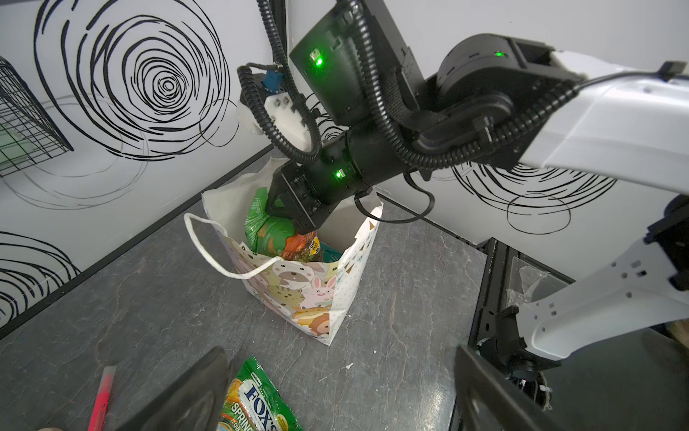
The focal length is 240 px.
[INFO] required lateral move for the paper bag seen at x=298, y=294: left
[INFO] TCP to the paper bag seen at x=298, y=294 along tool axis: 7 inches
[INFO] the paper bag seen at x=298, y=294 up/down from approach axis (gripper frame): down by 5 inches
